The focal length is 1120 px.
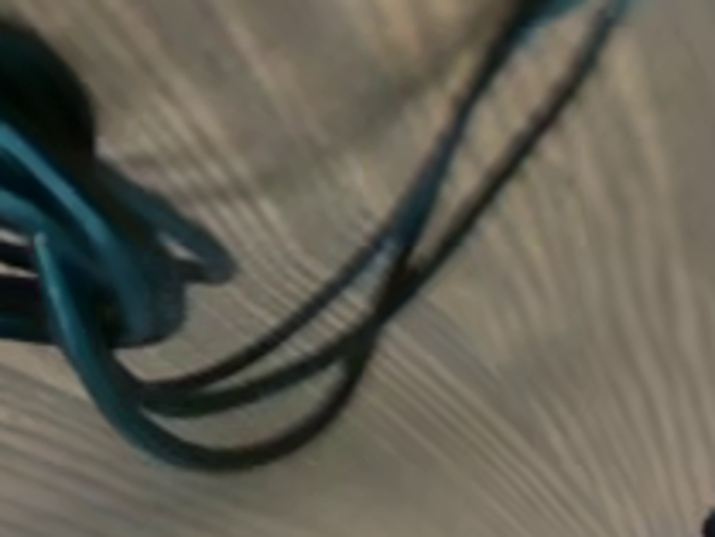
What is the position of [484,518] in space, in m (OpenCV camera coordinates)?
(0.048, 0.101, 0.474)

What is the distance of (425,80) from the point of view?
257 millimetres

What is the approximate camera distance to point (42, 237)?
219 millimetres

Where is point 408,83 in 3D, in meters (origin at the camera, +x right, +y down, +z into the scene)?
(0.011, -0.042, 0.255)

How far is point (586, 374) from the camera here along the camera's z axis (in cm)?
40.6

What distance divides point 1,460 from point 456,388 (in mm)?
149

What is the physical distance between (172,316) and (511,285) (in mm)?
106

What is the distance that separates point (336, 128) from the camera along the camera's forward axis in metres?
0.26

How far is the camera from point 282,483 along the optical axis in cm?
38.4

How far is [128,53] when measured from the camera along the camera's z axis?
0.22m

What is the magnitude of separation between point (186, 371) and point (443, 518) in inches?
7.16

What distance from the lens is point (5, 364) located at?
0.28 meters

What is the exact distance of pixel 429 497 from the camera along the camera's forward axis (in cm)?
43.9

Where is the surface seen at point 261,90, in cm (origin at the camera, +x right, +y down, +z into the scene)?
(-2.1, -3.8, 23.8)

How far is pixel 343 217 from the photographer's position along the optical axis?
0.933 ft

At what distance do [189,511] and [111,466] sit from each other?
49mm
